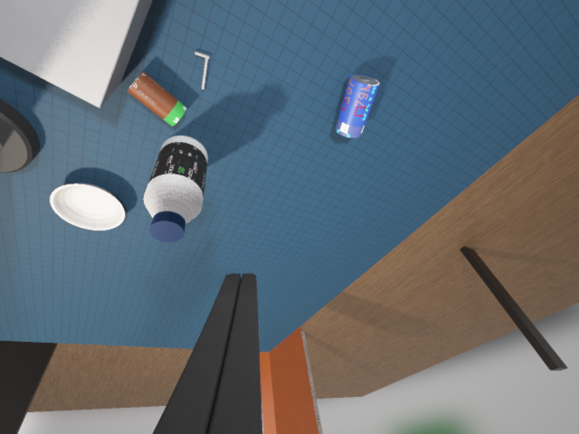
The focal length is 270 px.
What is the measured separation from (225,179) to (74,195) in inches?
7.80

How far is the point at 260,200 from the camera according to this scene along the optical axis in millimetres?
413

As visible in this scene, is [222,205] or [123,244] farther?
[123,244]

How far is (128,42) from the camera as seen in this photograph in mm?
218

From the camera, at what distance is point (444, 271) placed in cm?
208.6

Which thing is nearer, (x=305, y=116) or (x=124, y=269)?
(x=305, y=116)

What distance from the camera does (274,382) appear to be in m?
1.256

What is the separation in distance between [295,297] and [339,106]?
18.35 inches

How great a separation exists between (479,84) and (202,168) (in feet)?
1.161

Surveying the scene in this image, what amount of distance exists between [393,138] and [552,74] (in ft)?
0.668

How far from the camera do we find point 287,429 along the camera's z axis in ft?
3.761

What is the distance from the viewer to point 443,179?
0.439 meters

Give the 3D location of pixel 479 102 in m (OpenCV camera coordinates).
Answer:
(0.249, -0.150, 0.350)

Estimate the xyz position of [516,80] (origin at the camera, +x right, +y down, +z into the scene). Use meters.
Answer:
(0.285, -0.171, 0.336)

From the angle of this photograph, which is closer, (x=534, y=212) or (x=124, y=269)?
(x=124, y=269)

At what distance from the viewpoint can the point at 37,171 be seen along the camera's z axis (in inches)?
12.92

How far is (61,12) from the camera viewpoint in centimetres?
18.6
